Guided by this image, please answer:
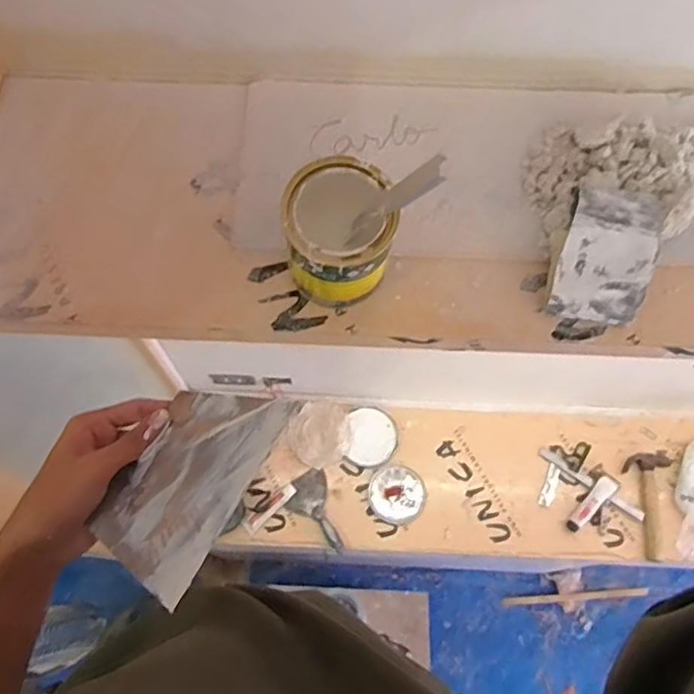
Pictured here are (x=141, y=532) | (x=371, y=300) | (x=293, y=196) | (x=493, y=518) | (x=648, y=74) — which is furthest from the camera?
(x=493, y=518)

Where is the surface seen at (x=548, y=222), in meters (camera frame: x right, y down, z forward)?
(0.222, -0.138, 0.654)

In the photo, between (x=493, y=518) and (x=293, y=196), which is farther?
(x=493, y=518)

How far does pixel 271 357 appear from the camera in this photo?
5.356 ft

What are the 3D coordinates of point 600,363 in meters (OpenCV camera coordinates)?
(0.717, 0.048, 1.687)

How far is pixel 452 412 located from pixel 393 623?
2.048ft

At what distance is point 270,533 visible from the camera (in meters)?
1.592

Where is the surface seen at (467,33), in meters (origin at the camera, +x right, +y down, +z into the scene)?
(0.139, -0.361, 0.678)

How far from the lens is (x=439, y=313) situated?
0.639 meters

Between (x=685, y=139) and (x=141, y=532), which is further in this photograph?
(x=685, y=139)

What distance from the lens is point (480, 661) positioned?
2.290m

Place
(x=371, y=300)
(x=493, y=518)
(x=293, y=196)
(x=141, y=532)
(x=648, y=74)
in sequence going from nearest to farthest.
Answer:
(x=141, y=532) → (x=293, y=196) → (x=371, y=300) → (x=648, y=74) → (x=493, y=518)

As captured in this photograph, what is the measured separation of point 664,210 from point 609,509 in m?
1.204

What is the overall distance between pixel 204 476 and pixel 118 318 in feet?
0.986

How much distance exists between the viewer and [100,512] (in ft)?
1.270

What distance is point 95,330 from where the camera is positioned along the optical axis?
2.031 feet

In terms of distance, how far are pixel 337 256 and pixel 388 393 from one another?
1.210 m

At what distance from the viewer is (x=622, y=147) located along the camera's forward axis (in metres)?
0.655

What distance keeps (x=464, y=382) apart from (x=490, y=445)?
0.194 meters

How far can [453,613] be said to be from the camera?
7.681 ft

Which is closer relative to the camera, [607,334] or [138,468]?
[138,468]

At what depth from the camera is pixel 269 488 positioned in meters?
1.615

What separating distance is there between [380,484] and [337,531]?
172mm
